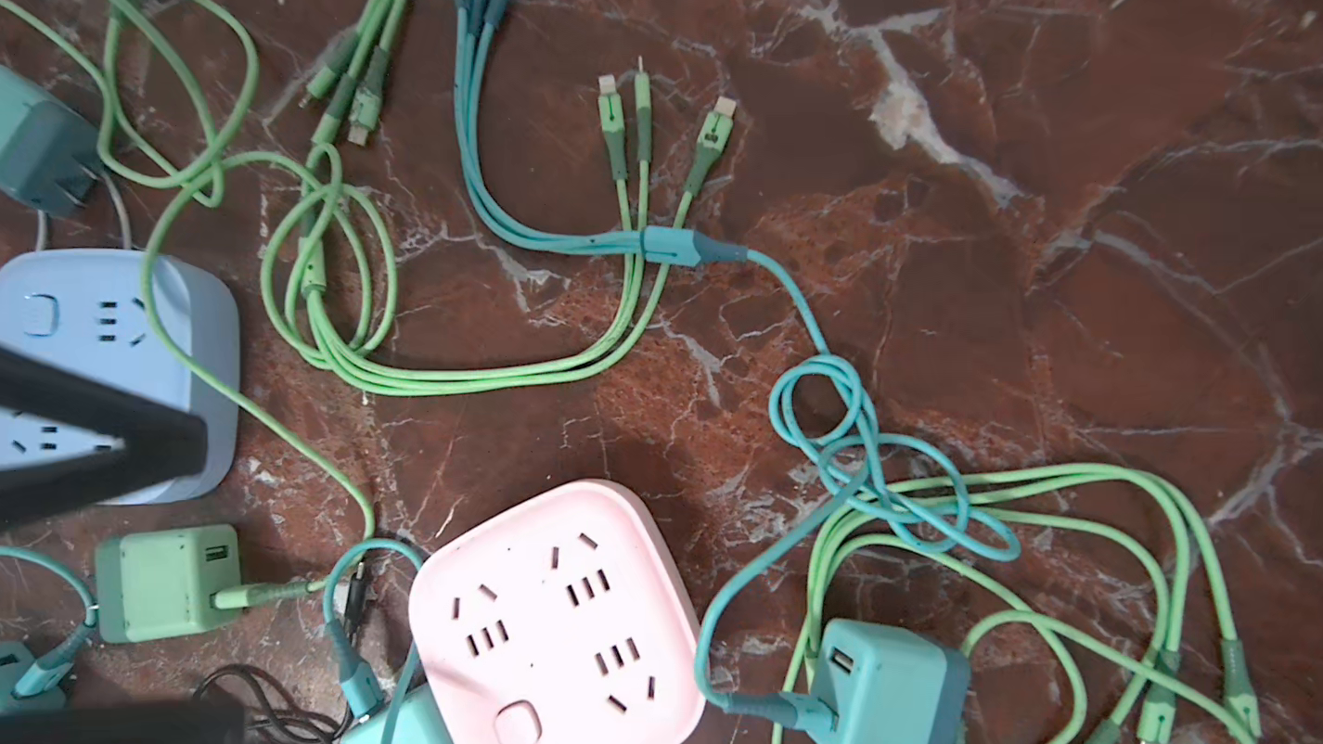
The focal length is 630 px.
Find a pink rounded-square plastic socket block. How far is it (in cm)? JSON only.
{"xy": [548, 609], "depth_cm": 22.9}
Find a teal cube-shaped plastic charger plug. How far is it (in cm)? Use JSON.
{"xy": [889, 682], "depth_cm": 20.5}
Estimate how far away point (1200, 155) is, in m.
0.232
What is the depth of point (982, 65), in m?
0.244
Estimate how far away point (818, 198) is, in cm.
25.1
